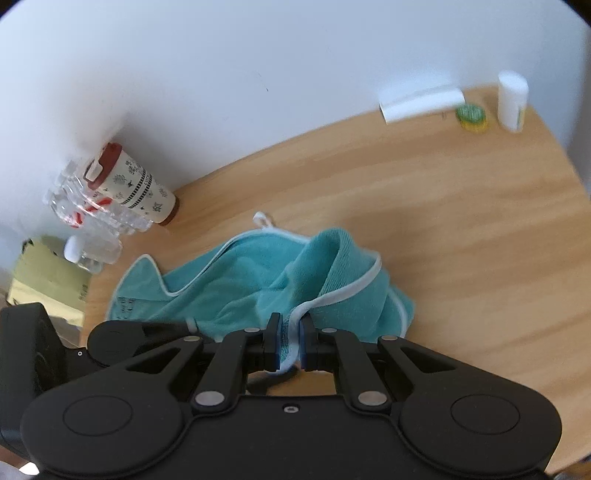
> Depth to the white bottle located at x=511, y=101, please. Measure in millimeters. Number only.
220
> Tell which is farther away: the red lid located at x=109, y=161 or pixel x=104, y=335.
red lid located at x=109, y=161
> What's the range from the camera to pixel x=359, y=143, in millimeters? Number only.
365
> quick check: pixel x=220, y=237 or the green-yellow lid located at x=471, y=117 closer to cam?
green-yellow lid located at x=471, y=117
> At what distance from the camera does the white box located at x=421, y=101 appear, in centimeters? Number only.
32.5
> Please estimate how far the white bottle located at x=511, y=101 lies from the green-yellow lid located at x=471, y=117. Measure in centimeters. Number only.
6.8
